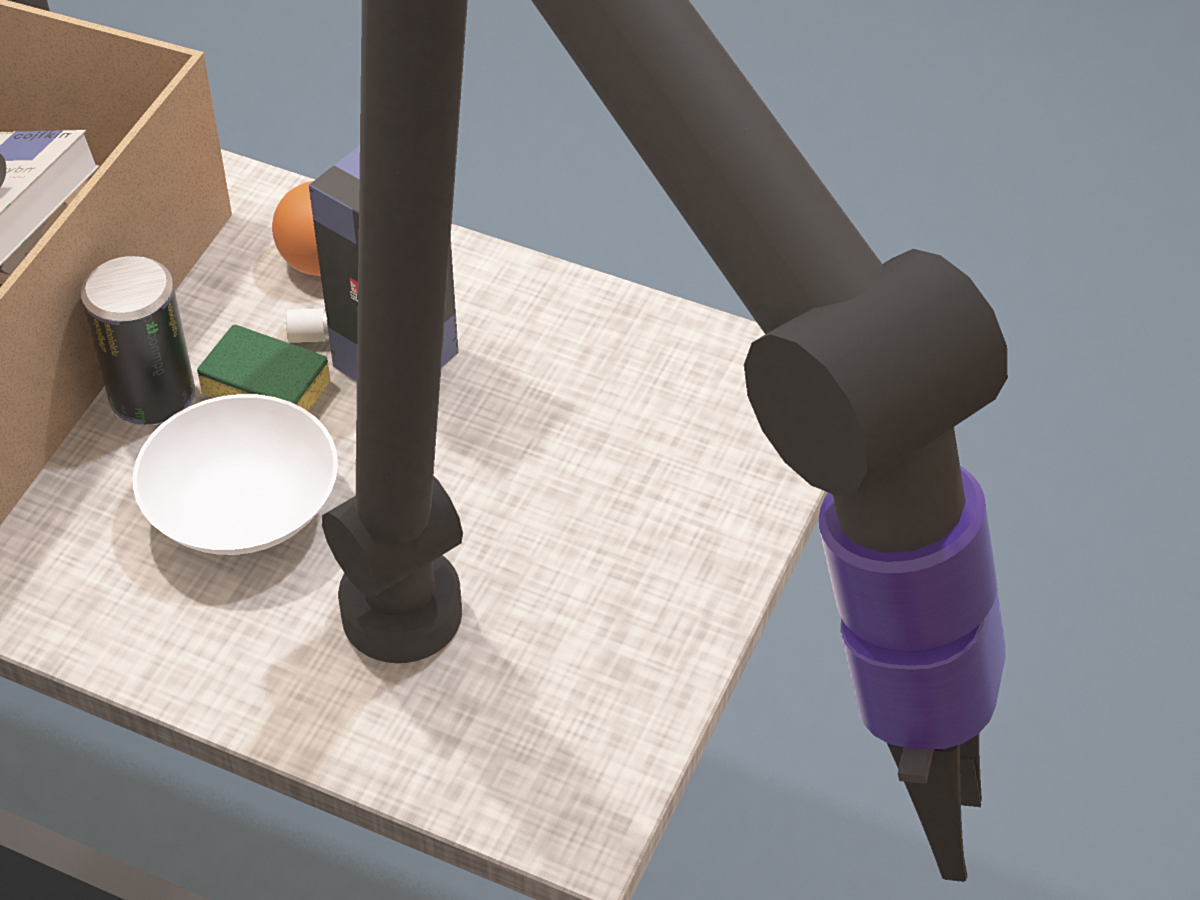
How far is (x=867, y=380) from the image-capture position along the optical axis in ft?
2.29

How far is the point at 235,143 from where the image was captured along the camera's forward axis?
9.394 ft

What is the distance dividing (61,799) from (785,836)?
0.77 meters

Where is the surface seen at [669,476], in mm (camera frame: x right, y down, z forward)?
(52, 20, 1520)

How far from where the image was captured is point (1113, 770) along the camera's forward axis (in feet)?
7.23

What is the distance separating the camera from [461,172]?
111.28 inches

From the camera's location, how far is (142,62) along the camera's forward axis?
1.60m

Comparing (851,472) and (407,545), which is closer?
(851,472)

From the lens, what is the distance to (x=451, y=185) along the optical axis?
3.462 feet

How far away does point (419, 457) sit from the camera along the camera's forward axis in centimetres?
125.1

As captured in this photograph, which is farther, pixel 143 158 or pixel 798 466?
pixel 143 158

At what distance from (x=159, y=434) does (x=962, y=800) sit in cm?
75.8

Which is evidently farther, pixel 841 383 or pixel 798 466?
pixel 798 466

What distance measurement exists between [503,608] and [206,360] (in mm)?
317

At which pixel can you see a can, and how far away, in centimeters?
(138, 339), 147.5 centimeters

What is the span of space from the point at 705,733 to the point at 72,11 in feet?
6.79

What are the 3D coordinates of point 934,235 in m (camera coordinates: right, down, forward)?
(0.452, -0.290, 2.750)

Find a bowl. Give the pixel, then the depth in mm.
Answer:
[235, 473], 1514 mm

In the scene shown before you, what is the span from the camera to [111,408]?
5.098 ft
